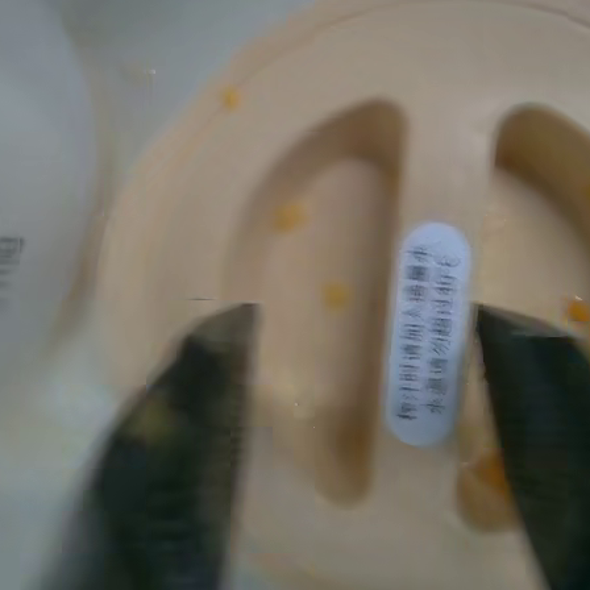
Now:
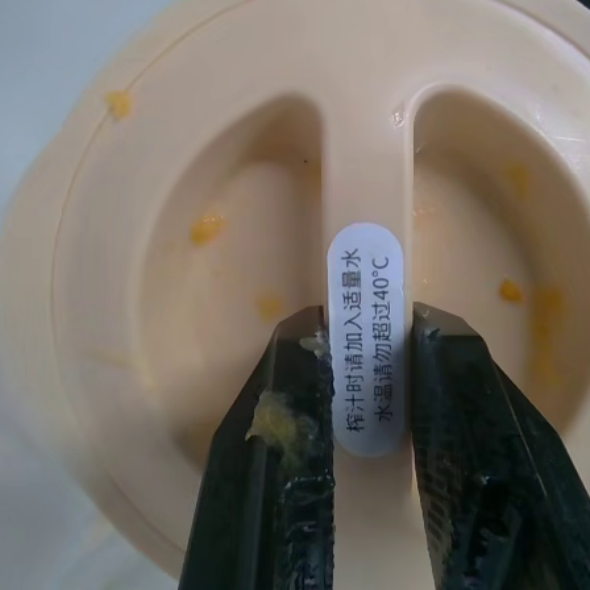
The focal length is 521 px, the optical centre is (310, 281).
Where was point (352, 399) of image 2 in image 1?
moved
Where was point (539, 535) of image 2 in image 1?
on the gripper
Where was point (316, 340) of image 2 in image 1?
moved
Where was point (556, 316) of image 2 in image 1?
moved
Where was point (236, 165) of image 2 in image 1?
moved
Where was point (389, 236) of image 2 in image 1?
moved
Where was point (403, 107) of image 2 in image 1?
moved
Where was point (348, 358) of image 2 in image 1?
moved
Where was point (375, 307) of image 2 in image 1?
moved
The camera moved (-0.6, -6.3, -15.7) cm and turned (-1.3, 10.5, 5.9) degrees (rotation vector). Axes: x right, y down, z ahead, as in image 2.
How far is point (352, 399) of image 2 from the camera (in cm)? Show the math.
In image 1: it moved, so can't triangulate
Depth by eye ≈ 8.9 cm
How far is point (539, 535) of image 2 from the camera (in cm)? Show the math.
In image 1: it moves with the camera, so can't triangulate
Depth by eye ≈ 5.7 cm
